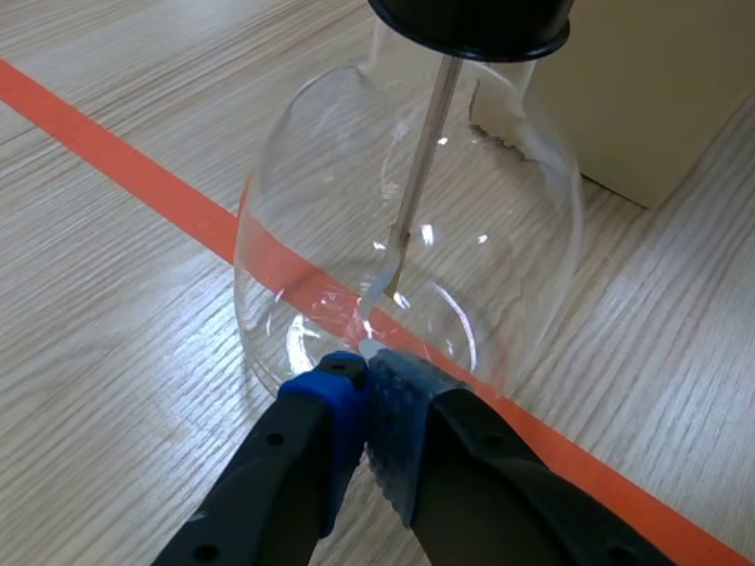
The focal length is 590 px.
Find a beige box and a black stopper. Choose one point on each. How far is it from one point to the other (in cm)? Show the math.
Beige box: pixel (659, 63), depth ≈ 22.2 cm
Black stopper: pixel (486, 23), depth ≈ 10.0 cm
Gap across the image ≈ 11.6 cm
Depth gap = 22.2 - 10.0 = 12.2 cm
Straight-line distance = √(gap across the image² + depth gap²) = √(11.6² + 12.2²) = 16.8 cm
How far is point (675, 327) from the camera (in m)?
0.225
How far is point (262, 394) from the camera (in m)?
0.192
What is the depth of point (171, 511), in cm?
16.8
